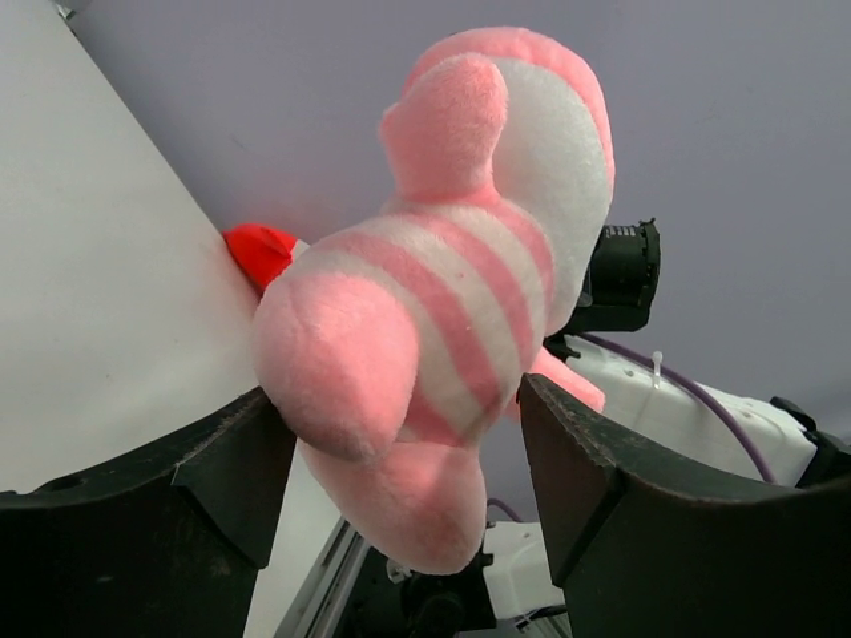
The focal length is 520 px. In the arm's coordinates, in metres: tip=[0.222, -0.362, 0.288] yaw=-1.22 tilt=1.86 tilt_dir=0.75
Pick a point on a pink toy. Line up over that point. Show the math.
Pink toy: pixel (400, 332)
Where the gripper would land: below the picture
Error right in the picture ~ -0.019 m
Error up in the picture ~ -0.021 m (measured parallel to the ground, though from here the point appears above the landing spot)
Picture right, in the arm's axes = (cos(yaw), sin(yaw)) = (cos(-1.22), sin(-1.22)) = (0.344, -0.939)
Picture up, in the arm's axes = (-sin(yaw), cos(yaw)) = (0.939, 0.344)
Move = error right * picture right + error up * picture up = -0.019 * (0.344, -0.939) + (-0.021) * (0.939, 0.344) = (-0.026, 0.011) m
New position = tip + move = (0.222, -0.362) + (-0.026, 0.011) = (0.196, -0.351) m
Distance to move = sqrt((-0.026)**2 + 0.011**2) = 0.028 m
Lined up already (within 0.02 m)? 0.028 >= 0.02, so no
